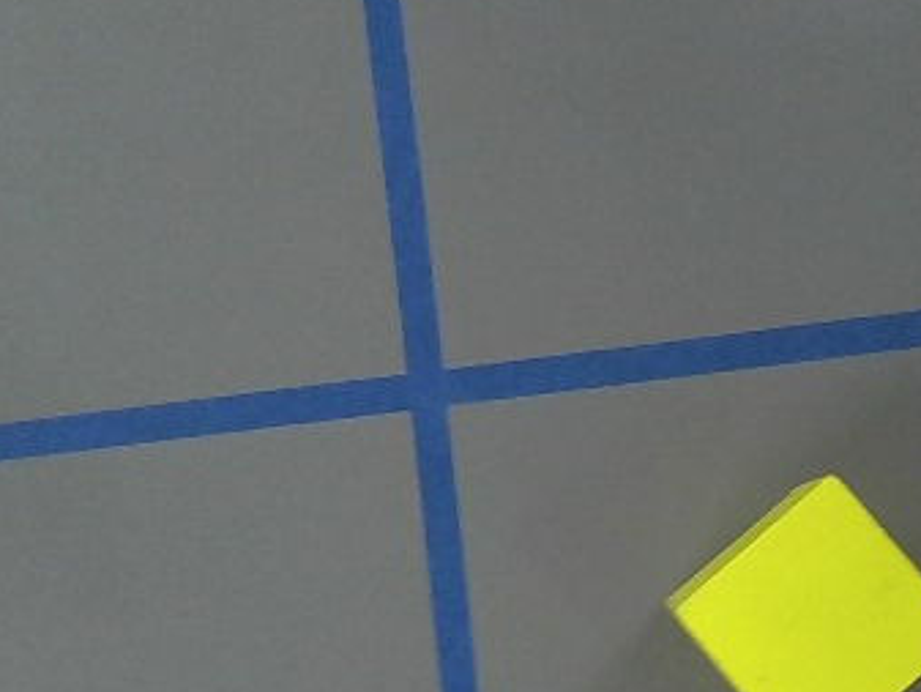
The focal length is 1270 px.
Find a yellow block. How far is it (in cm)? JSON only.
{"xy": [818, 622], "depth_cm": 29.4}
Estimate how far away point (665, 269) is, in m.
0.344
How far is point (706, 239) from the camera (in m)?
0.344
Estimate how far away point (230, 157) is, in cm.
34.2
